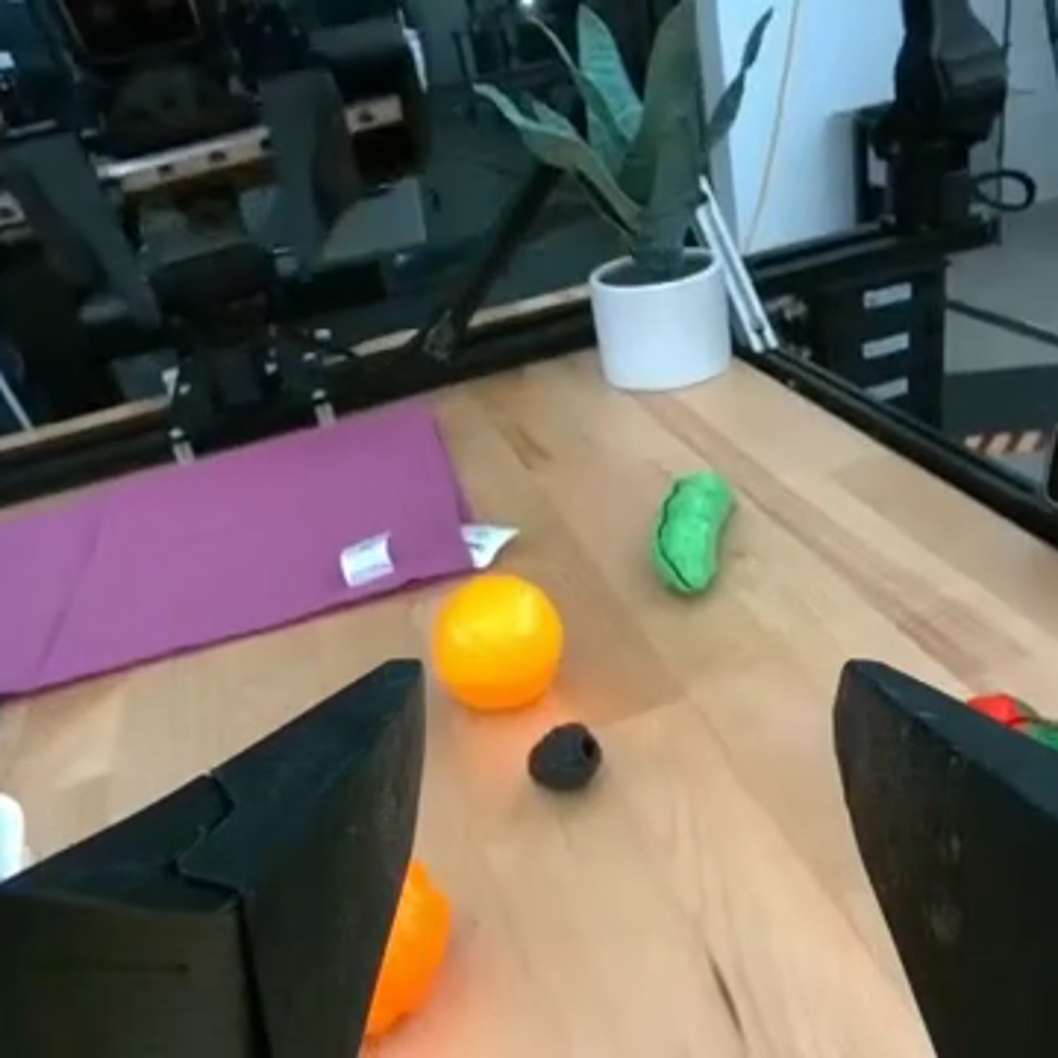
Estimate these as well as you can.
Operator: Guess how far the orange-yellow ball at pixel (501, 627) is from the lens. Measure in mm. No need to be exact. Format: JSON
Robot: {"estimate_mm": 376}
Operator: I'm wondering whether the orange-yellow ball at pixel (501, 627) is less wide than 90 millimetres. Format: JSON
Robot: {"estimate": true}
